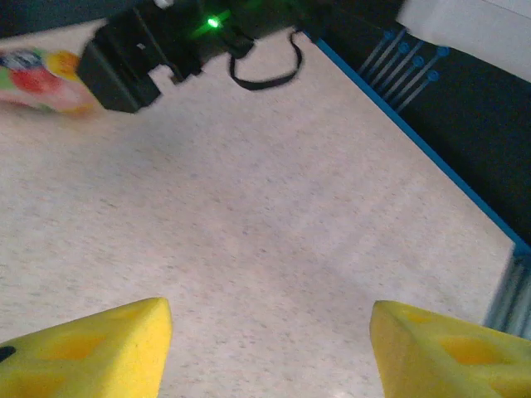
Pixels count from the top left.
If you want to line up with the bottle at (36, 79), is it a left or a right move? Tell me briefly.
Left, I think.
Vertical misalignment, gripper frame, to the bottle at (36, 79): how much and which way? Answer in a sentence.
I'd say 33 mm up.
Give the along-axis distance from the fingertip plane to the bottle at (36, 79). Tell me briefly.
278 mm in the pointing direction.
